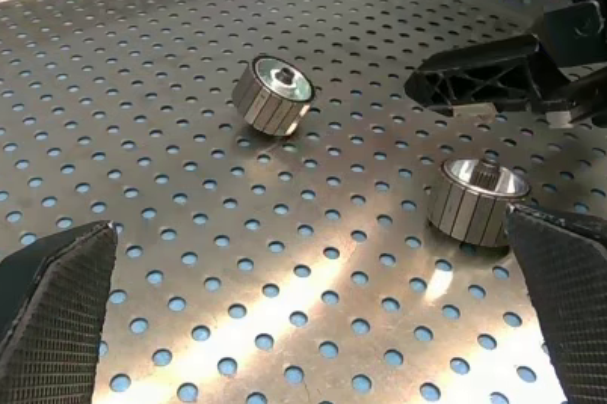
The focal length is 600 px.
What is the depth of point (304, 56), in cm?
37.0
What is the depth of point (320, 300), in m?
0.230
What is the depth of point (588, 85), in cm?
23.6
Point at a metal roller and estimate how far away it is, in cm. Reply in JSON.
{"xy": [272, 95], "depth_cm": 29.3}
